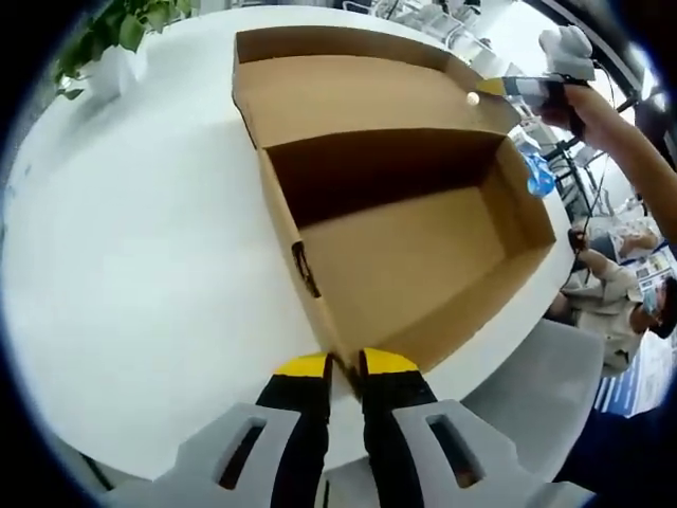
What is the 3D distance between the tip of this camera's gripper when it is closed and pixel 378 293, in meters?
0.080

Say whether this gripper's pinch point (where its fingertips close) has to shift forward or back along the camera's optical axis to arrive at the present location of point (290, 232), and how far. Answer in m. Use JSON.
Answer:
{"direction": "back", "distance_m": 0.025}

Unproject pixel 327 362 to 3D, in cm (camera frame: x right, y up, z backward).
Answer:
(-0.9, -5.2, -9.6)

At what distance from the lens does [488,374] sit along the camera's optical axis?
8.55 inches

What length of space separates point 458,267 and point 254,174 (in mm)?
239

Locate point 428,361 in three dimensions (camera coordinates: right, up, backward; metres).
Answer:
(0.050, -0.066, -0.117)

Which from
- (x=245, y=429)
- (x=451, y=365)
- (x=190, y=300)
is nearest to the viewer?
(x=245, y=429)

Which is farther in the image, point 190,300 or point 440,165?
point 440,165

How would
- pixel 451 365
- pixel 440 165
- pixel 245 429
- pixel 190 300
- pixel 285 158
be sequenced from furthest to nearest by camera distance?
pixel 440 165 > pixel 451 365 > pixel 190 300 > pixel 285 158 > pixel 245 429

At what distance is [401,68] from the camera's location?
0.675 feet

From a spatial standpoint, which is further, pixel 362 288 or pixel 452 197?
pixel 452 197

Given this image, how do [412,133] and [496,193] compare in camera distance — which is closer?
[412,133]

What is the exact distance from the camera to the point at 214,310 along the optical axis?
159 millimetres

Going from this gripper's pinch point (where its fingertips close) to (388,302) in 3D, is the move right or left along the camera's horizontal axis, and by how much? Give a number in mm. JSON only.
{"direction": "right", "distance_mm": 41}

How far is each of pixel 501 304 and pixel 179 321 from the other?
26.9 cm

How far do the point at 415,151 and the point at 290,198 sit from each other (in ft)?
0.395

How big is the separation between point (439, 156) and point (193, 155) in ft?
0.879

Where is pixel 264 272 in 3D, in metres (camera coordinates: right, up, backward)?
(-0.069, -0.017, -0.181)

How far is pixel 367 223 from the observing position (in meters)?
0.210

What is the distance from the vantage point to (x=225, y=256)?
17.4 centimetres

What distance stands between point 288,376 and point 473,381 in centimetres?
24.6

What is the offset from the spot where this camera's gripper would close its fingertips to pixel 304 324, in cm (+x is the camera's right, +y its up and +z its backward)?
(-3.3, -1.0, -5.4)

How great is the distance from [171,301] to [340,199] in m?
0.184

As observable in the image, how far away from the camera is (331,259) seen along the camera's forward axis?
0.196 metres

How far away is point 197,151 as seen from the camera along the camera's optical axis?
0.189 m

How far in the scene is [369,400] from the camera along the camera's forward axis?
6.7 cm

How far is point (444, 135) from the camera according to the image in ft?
0.559
